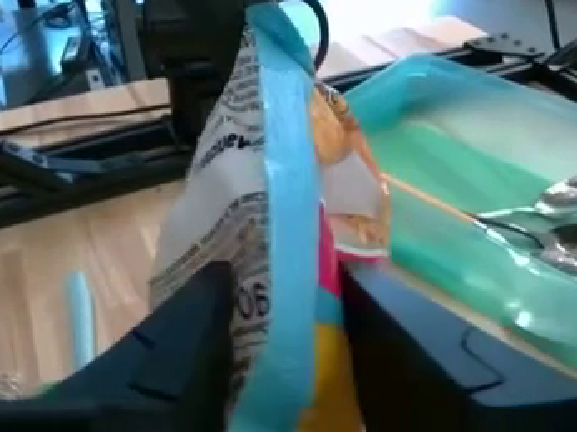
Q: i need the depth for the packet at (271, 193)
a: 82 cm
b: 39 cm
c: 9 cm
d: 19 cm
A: c: 9 cm
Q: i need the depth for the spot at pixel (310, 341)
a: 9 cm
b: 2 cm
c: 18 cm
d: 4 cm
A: a: 9 cm
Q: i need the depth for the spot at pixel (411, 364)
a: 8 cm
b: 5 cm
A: a: 8 cm
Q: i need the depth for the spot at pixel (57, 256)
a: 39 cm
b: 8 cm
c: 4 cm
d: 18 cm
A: a: 39 cm
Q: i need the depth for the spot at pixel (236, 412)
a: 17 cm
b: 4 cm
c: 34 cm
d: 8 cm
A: d: 8 cm
